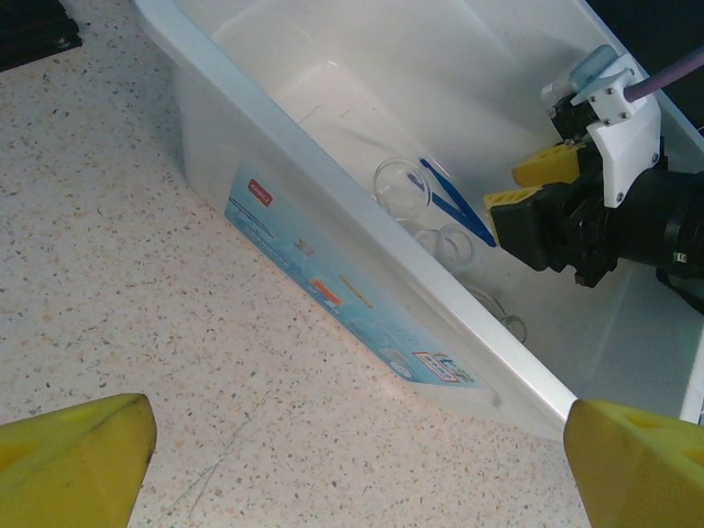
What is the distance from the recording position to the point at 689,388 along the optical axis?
0.216m

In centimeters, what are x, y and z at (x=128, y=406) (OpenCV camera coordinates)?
(-4.5, 2.8, 8.5)

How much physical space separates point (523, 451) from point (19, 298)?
1.295ft

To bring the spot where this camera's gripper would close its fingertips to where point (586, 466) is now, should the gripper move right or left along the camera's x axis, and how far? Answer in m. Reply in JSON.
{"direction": "right", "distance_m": 0.046}

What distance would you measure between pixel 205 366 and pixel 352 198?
0.184m

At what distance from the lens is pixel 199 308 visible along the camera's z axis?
11.54 inches

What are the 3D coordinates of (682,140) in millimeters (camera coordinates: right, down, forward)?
(221, -82, 283)

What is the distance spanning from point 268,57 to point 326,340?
208 mm

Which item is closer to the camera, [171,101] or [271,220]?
[271,220]

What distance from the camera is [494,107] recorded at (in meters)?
0.339

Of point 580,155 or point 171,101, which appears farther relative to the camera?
point 171,101

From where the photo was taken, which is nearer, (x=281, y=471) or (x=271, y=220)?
(x=271, y=220)

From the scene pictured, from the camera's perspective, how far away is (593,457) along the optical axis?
83 millimetres

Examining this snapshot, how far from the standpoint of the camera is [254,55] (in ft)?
0.894

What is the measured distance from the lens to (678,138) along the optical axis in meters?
0.284

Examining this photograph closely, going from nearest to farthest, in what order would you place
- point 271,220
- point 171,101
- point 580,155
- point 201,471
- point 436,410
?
1. point 271,220
2. point 201,471
3. point 580,155
4. point 171,101
5. point 436,410

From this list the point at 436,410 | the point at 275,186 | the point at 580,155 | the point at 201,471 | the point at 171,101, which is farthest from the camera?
the point at 436,410

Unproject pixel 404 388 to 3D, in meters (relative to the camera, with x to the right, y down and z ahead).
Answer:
(0.042, 0.100, 0.341)

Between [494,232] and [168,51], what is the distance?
241 millimetres

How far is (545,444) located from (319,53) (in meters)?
0.404

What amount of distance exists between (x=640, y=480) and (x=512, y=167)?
1.093 ft

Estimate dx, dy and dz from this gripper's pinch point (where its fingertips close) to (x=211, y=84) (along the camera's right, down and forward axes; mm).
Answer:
(-51, -98, 58)

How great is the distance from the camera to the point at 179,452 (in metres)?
0.267

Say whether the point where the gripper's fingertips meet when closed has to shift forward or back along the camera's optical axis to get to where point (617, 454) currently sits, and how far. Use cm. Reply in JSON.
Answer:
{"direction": "back", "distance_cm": 1.7}

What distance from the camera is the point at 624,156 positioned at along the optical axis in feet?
0.768

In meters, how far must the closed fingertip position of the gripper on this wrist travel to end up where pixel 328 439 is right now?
0.233

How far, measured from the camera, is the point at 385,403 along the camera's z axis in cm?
33.1
